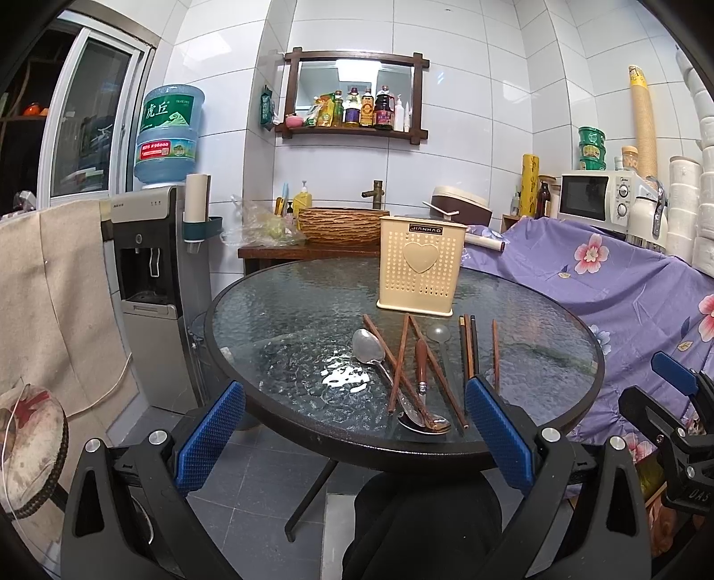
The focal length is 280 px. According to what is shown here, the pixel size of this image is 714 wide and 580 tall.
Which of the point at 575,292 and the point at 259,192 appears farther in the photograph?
the point at 259,192

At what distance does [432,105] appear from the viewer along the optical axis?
3.827 ft

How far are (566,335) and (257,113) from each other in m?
1.296

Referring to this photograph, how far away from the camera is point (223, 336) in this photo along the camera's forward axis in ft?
1.147

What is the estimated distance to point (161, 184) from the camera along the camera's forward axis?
73.7 centimetres

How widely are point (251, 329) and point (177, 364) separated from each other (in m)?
0.767

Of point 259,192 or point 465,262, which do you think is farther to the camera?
point 259,192

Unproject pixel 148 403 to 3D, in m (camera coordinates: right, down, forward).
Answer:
(-0.995, 0.496, 0.962)

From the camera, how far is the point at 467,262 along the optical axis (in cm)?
98.4

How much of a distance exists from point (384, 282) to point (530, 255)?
81.5 cm

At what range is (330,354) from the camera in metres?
0.330

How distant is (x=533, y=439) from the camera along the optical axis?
6.3 centimetres

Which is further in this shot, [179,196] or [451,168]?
[451,168]

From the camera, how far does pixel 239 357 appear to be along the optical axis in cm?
30.6

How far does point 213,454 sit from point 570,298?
948 mm

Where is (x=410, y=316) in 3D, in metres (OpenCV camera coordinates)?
(0.087, 0.026, 0.431)

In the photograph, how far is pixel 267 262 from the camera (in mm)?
1012
